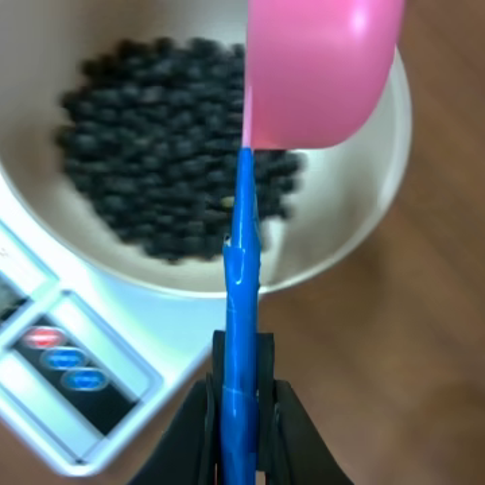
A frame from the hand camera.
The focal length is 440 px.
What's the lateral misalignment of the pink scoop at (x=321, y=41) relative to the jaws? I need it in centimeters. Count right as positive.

+1.9

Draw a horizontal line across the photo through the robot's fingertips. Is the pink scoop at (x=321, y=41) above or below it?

above

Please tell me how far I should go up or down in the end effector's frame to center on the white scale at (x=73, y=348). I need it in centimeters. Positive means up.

-6.4

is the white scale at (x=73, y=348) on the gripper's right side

no

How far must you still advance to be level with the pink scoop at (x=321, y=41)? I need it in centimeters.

4.5

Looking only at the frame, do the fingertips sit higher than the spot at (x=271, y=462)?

yes

